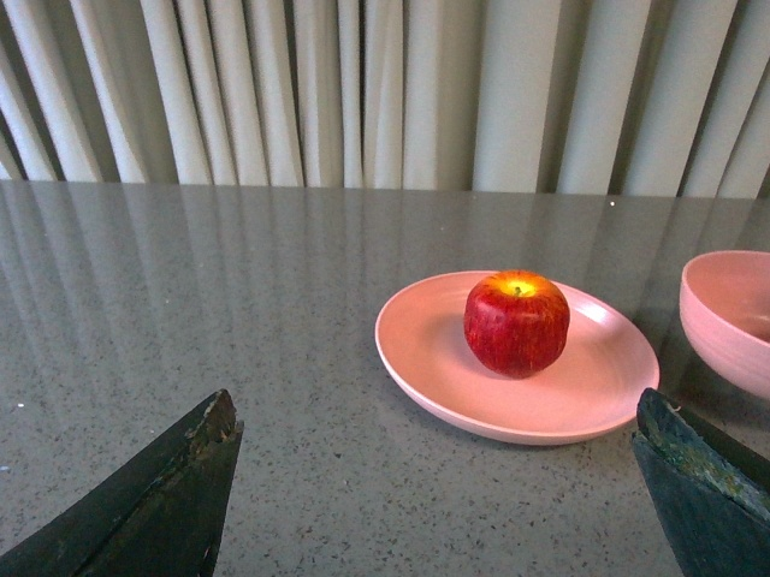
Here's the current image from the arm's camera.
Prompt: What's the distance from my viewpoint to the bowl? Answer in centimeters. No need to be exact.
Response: Estimated at 37 cm.

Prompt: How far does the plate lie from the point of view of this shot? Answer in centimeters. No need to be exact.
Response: It's roughly 32 cm from the lens.

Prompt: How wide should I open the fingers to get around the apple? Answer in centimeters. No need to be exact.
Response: roughly 7 cm

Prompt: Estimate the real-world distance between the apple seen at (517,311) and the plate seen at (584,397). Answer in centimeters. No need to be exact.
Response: Roughly 8 cm.

